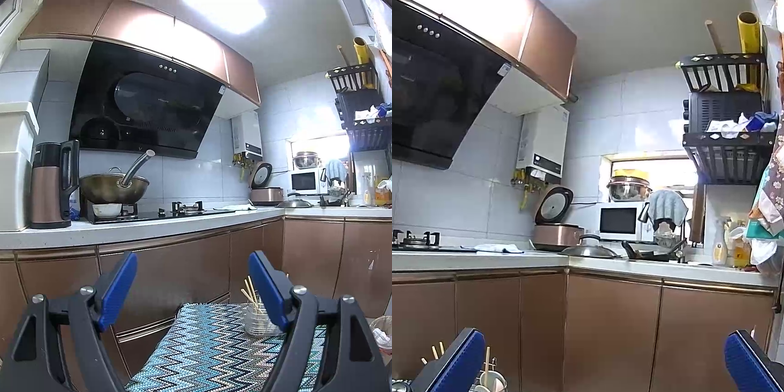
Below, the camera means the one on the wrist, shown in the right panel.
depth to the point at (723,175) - 138.2 centimeters
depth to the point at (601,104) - 207.4 centimeters
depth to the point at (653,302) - 103.5 centimeters
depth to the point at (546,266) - 113.7 centimeters
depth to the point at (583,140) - 207.3 centimeters
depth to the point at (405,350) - 56.0 centimeters
